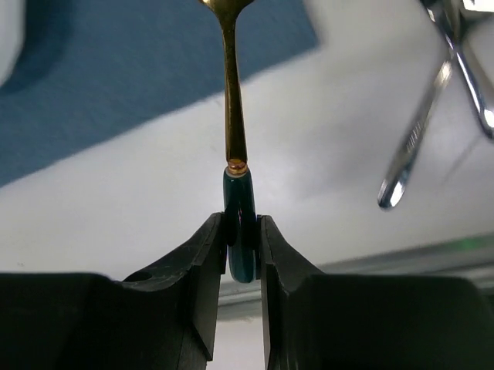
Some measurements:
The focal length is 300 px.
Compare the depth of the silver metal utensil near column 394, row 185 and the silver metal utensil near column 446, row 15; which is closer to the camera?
silver metal utensil near column 446, row 15
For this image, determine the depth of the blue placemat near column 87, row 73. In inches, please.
9.0
